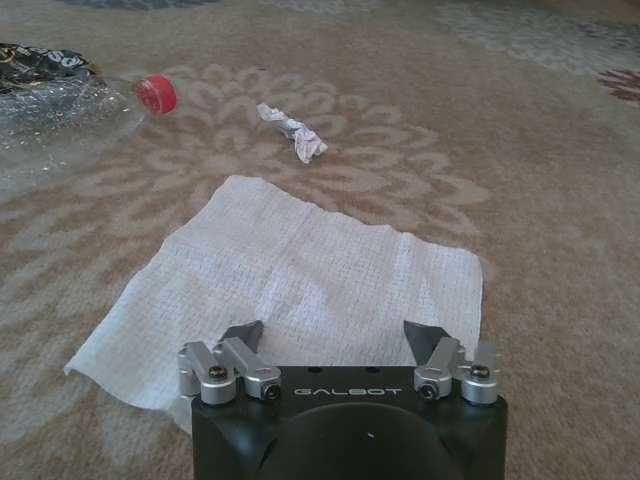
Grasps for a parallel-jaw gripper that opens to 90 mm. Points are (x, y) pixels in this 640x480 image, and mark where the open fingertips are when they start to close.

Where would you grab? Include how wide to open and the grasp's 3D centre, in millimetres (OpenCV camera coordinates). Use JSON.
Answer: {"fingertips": [[265, 145], [321, 128]], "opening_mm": 64, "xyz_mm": [-19, -100, 367]}

